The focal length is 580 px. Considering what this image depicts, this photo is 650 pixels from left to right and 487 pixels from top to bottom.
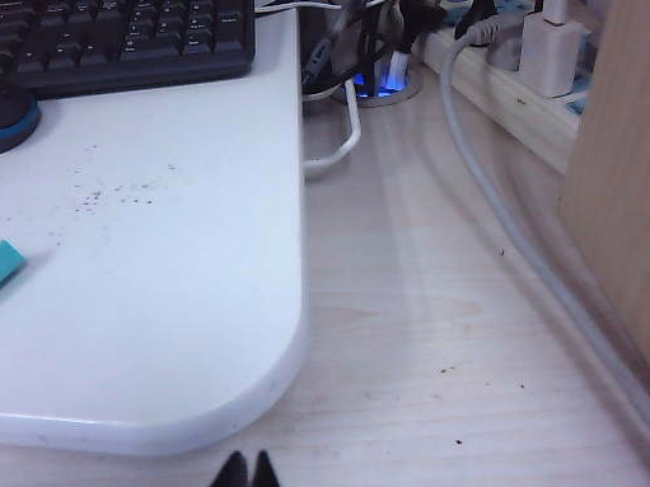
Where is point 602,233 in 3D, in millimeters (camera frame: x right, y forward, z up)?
(131, 278, 5)

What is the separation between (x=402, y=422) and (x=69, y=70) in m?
0.277

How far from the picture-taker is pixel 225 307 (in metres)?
0.212

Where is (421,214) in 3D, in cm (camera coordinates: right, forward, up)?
(5.6, 33.7, 1.7)

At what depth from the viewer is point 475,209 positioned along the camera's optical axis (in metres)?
0.339

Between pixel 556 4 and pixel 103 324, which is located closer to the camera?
pixel 103 324

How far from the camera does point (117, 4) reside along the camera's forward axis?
392 millimetres

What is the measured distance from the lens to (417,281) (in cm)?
29.7

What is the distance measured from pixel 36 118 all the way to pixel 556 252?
29.5 centimetres

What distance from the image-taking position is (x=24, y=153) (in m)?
0.307

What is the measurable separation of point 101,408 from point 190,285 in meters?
0.056

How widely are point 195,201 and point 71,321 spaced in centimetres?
7.8

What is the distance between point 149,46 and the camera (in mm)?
351

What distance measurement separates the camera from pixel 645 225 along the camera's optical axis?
0.797 ft

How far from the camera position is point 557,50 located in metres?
0.349

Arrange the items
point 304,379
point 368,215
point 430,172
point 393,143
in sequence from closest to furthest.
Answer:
point 304,379 → point 368,215 → point 430,172 → point 393,143

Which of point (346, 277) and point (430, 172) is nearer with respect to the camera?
point (346, 277)

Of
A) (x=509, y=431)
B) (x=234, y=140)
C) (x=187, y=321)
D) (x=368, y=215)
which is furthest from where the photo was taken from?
(x=368, y=215)

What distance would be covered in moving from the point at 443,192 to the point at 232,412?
0.213 m

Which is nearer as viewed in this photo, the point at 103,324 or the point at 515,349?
the point at 103,324

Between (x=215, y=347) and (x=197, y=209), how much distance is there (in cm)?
8.2

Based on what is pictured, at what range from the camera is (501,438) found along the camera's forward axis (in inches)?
9.07

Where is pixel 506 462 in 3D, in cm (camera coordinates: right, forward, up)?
(6.9, 22.3, -8.3)
